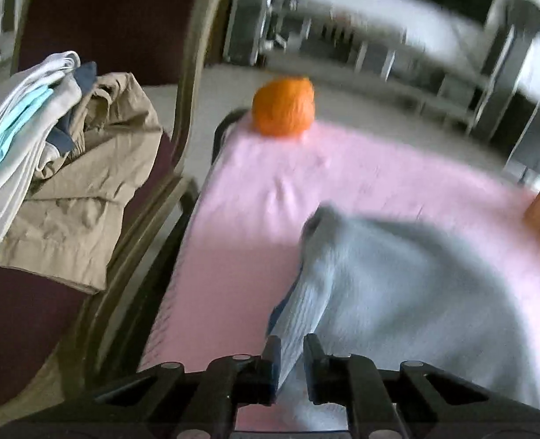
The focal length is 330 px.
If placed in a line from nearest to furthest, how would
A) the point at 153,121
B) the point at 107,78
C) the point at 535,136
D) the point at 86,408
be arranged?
1. the point at 86,408
2. the point at 107,78
3. the point at 153,121
4. the point at 535,136

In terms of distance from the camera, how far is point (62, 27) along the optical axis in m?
0.363

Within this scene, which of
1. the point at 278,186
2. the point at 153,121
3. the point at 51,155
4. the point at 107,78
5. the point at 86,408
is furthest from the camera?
the point at 278,186

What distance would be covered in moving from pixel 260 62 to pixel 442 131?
1.408 m

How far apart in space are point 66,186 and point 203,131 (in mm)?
1198

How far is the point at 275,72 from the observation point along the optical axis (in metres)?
2.231

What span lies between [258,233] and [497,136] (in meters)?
2.595

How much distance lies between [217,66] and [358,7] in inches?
42.64

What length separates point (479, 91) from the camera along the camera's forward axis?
6.439ft

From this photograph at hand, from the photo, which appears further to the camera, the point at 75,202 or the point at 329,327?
the point at 75,202

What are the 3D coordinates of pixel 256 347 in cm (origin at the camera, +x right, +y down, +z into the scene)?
(-1.1, 9.7, 23.9)

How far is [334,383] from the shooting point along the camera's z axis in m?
0.090

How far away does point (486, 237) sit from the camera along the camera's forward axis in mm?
434

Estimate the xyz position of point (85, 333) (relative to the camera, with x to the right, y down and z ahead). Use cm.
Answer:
(-13.8, 7.9, 20.5)

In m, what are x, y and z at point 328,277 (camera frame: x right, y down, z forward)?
(0.038, 0.037, 0.208)

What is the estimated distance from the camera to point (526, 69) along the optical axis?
1.807m

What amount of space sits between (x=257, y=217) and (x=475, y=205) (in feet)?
1.328

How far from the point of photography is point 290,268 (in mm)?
309

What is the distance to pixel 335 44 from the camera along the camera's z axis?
2.074m

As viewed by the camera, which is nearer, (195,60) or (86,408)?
(86,408)

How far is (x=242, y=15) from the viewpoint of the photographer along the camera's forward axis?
1.951 meters

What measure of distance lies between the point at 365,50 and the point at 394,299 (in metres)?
2.214
